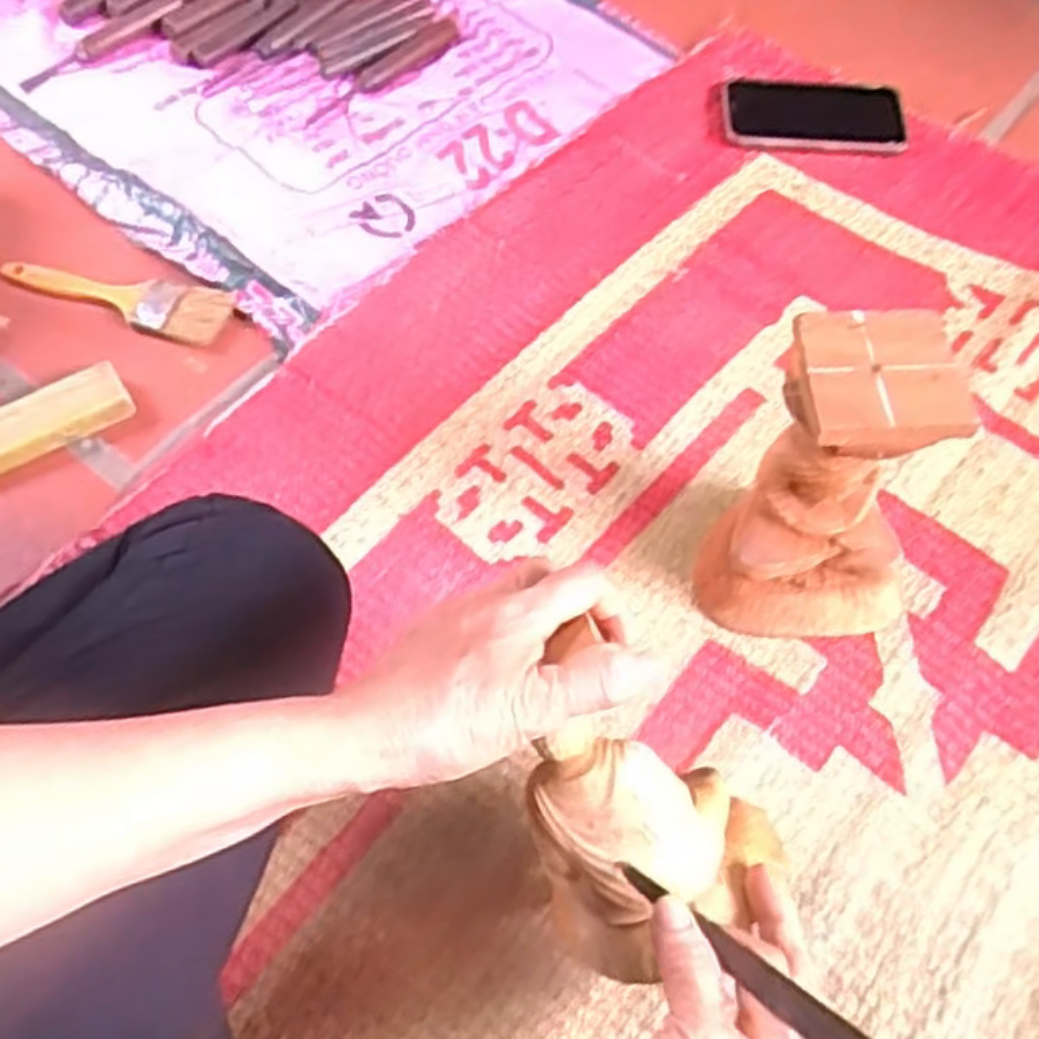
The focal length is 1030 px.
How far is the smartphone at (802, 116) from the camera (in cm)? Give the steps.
Edge pixels: (721, 111), (905, 121)
Physical span parallel to the image plane: about 15.2 cm
Apparent span = sqrt((905 - 721)^2 + (121 - 111)^2) = 184 px
Depth = focal length * physical span / apparent span = 1030 * 15.2 / 184 = 85.1 cm
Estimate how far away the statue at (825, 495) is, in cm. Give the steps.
Edge pixels: (912, 311), (777, 636)
Physical span parallel to the image plane: about 19.9 cm
Apparent span = sqrt((912 - 777)^2 + (636 - 311)^2) = 352 px
Depth = focal length * physical span / apparent span = 1030 * 19.9 / 352 = 58.2 cm
